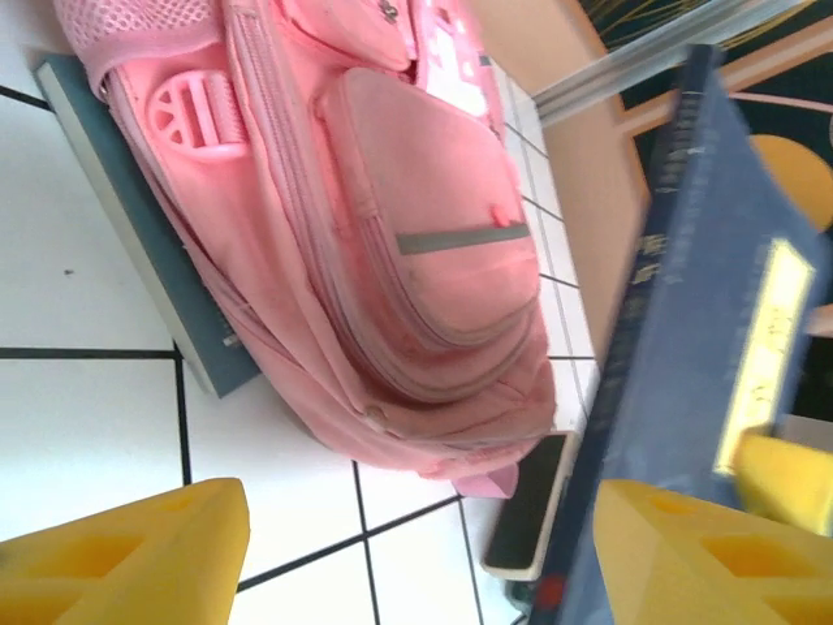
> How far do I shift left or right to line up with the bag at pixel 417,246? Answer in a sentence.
I'd say 0.1 cm to the left.
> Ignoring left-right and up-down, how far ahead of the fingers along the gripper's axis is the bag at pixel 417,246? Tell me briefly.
16.0 cm more.
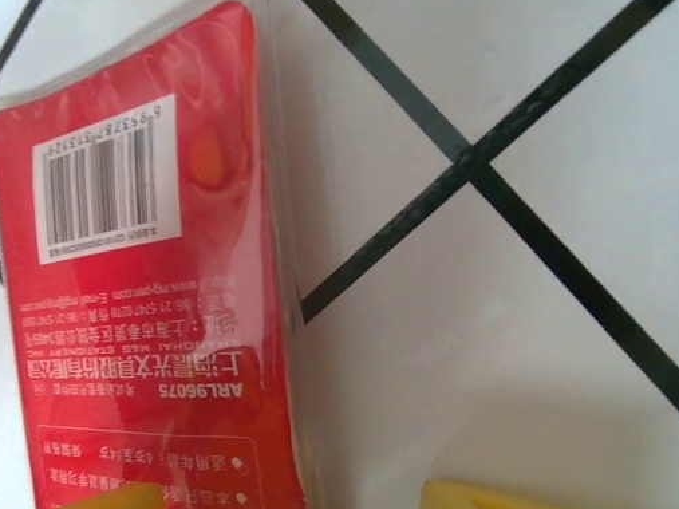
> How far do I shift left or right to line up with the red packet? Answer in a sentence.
I'd say 2.5 cm to the left.
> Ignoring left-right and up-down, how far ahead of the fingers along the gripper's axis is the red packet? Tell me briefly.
2.2 cm more.
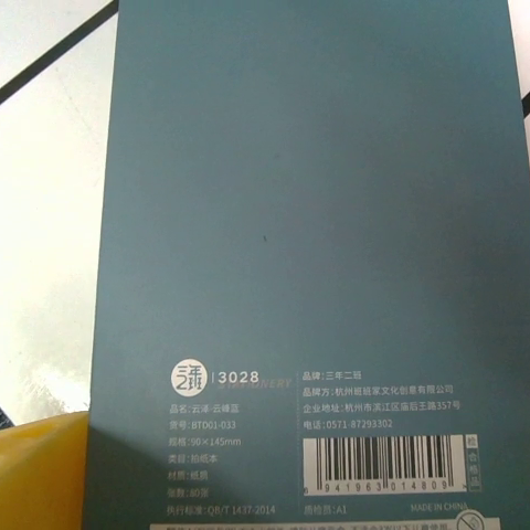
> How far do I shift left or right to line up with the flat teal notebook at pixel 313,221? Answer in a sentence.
I'd say 0.2 cm to the left.
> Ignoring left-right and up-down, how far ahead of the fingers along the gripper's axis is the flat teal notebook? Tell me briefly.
2.3 cm more.
